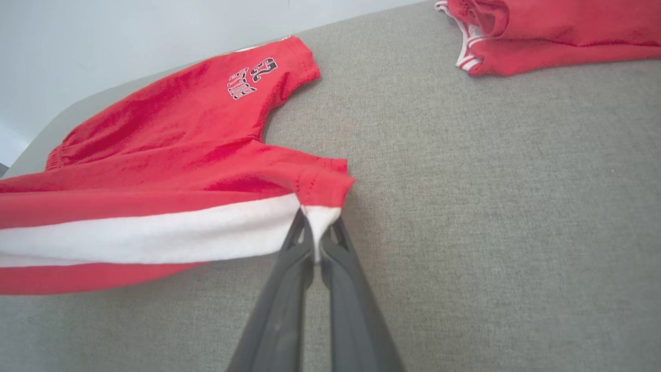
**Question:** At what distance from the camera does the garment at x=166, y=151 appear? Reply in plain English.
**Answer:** Close to 24.0 cm.

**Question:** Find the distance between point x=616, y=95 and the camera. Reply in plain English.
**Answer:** 19.8 cm, roughly.

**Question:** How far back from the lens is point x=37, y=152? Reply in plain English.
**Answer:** Maybe 39.7 cm.

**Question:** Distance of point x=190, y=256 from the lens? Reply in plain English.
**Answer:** 16.0 cm or so.

